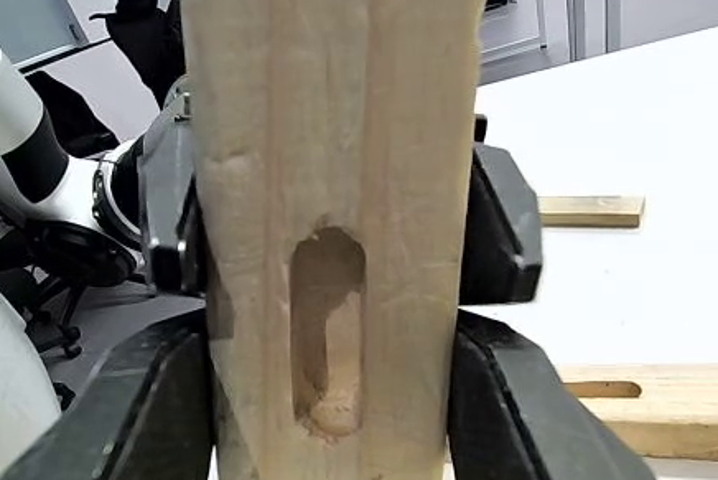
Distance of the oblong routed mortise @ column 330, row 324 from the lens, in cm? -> It's about 8.0 cm away.
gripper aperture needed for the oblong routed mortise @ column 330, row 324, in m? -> About 0.011 m across.
